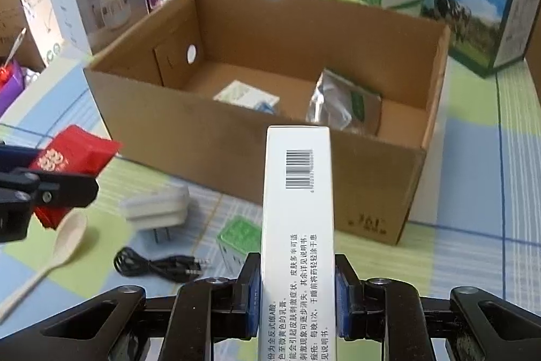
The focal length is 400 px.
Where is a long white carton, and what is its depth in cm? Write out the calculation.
Location: (298, 257)
Endpoints: (262, 250), (333, 250)
Apparent span = 333 − 262 = 71 px
Physical span ≈ 2.3 cm
Depth = focal length × physical span ÷ apparent span = 400 × 2.3 ÷ 71 = 13.0 cm
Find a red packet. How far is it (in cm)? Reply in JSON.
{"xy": [75, 150], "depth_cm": 19.9}
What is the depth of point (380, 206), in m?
0.33
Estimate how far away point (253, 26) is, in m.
0.50
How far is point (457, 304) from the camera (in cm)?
8.3
